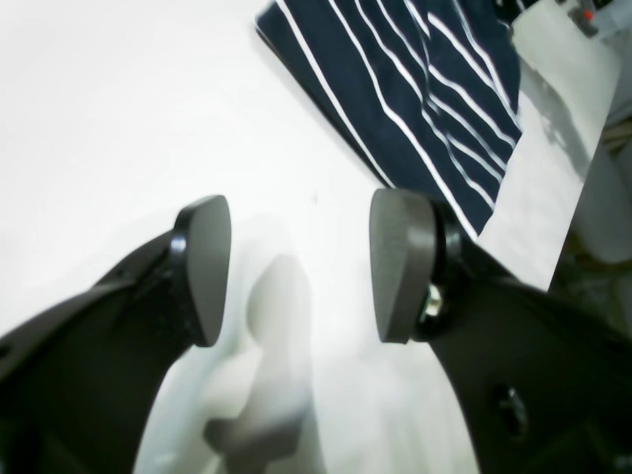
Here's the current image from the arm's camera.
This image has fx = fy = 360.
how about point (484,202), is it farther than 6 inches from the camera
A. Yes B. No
A
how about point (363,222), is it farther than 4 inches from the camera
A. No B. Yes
B
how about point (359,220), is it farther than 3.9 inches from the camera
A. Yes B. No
A
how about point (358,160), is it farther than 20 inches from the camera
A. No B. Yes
A
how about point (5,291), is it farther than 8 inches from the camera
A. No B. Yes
A
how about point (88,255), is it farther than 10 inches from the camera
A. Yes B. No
B
